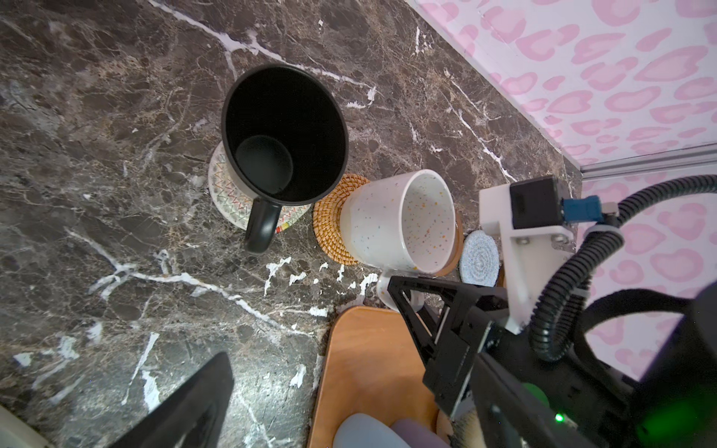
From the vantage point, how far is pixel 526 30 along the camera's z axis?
0.41 m

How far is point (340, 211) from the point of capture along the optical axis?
30.4cm

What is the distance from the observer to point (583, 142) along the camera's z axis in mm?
623

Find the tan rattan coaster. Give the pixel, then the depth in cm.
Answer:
[328,224], 29.5 cm

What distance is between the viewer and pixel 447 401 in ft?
0.48

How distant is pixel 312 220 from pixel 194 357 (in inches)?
6.54

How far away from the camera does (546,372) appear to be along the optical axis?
5.28 inches

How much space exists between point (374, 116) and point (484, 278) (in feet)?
1.06

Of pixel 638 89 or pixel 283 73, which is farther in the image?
pixel 638 89

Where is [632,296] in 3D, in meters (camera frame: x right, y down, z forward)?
(0.143, 0.035, 0.126)

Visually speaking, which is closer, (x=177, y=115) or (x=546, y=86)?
(x=177, y=115)

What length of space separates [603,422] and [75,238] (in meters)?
0.35

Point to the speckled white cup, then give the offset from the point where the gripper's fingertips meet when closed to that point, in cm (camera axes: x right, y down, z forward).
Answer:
[399,221], offset (4.1, -5.2, 11.3)

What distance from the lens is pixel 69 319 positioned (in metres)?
0.19

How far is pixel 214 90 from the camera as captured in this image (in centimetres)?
24.4

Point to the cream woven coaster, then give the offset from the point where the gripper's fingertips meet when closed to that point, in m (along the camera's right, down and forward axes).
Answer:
(225, 194), offset (-0.119, -0.077, 0.145)

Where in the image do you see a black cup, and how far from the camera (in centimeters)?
(283, 131), 24.2 centimeters

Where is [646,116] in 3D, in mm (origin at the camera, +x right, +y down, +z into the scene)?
(609, -205, 512)

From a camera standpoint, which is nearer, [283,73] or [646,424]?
[646,424]

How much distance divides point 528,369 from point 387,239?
12.2 cm

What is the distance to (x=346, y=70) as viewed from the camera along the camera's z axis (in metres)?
0.32
